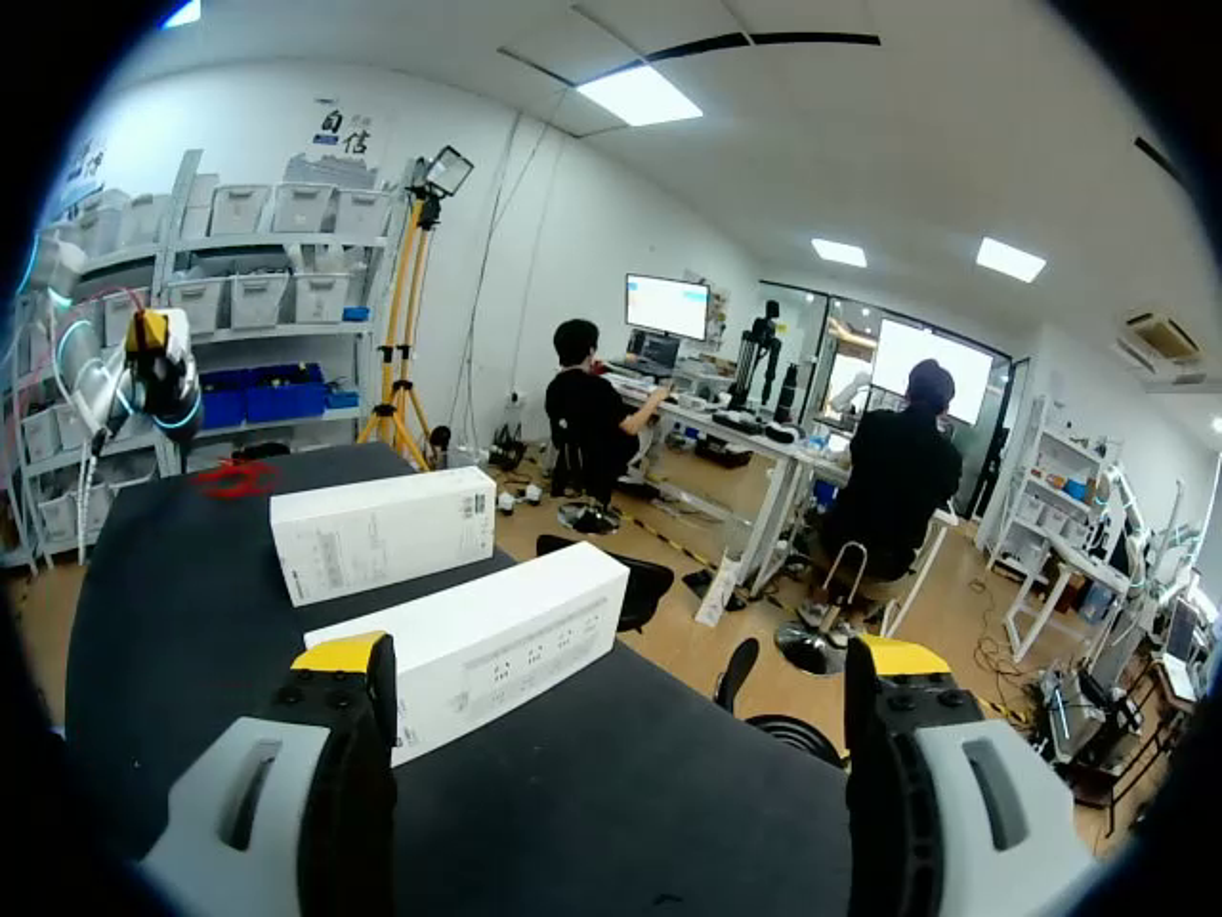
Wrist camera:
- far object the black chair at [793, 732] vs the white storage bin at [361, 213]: The white storage bin.
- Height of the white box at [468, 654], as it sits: 11 cm.
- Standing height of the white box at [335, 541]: 11 cm.
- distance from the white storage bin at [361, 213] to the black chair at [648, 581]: 193 cm.
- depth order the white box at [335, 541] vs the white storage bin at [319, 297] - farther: The white storage bin.
